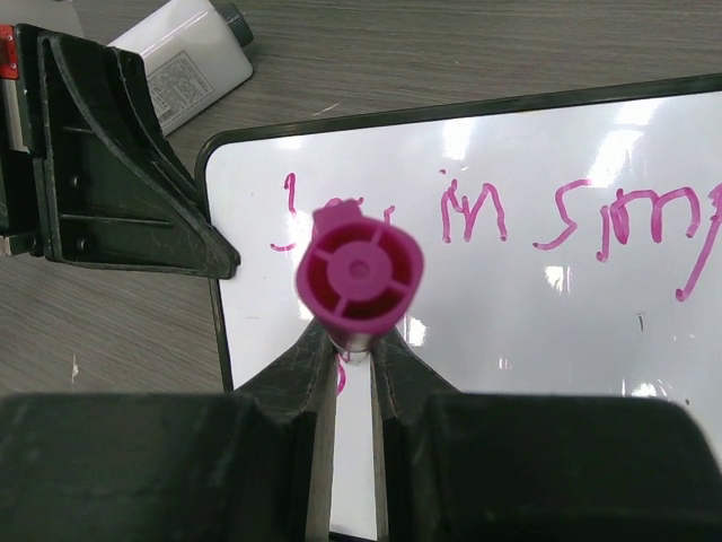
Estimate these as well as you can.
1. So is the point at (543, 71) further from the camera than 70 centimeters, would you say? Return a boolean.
false
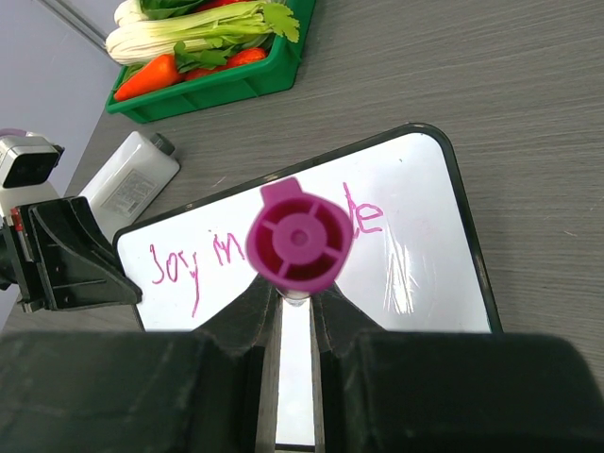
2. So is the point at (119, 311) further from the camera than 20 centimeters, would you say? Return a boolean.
true
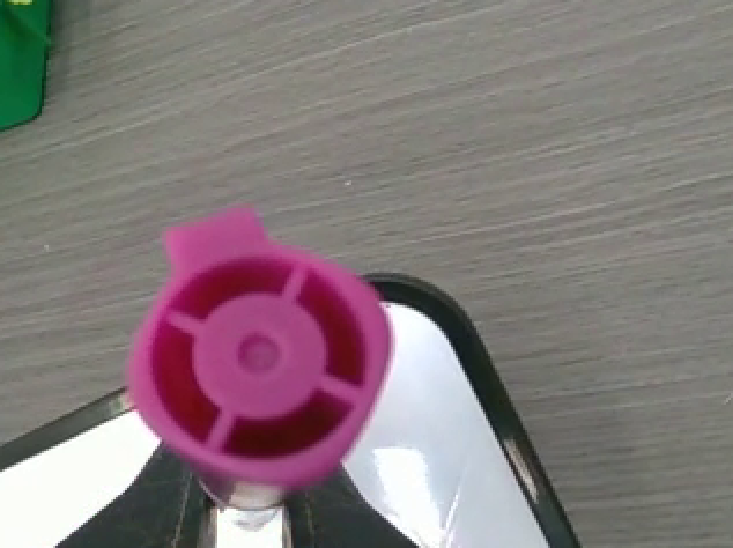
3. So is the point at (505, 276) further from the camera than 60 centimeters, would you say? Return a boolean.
false
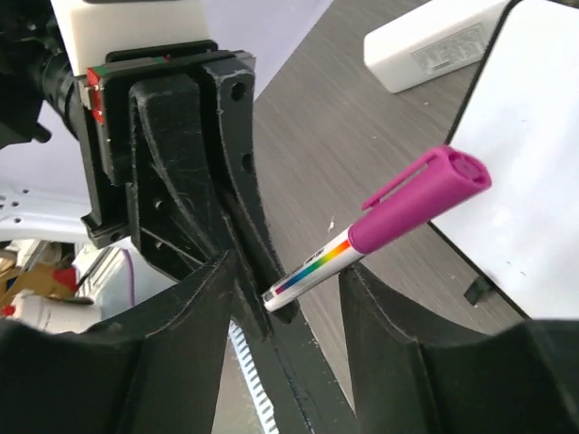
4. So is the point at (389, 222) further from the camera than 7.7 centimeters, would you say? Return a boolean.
true
